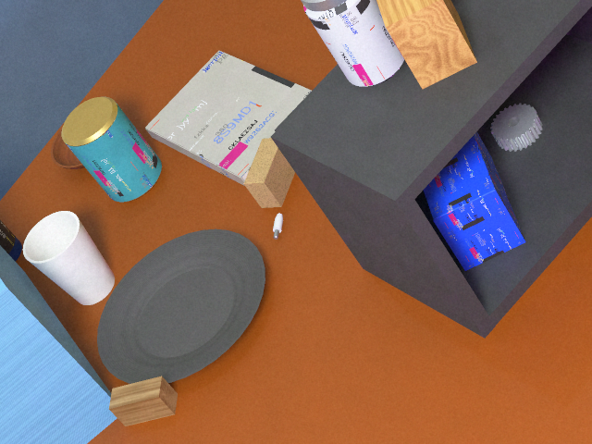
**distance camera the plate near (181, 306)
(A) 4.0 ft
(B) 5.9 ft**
(B)

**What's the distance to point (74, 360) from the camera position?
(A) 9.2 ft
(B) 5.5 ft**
(B)

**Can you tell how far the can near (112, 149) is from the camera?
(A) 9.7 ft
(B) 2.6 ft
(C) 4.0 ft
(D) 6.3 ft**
(D)

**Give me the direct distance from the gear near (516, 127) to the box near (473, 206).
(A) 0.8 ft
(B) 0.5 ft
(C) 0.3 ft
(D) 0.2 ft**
(B)

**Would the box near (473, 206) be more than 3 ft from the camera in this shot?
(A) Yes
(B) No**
(A)

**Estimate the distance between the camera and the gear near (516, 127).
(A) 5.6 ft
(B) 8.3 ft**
(A)

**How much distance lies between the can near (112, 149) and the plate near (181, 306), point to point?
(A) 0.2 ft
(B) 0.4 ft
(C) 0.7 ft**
(C)

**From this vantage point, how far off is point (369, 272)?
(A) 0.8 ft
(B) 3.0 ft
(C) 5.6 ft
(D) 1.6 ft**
(C)

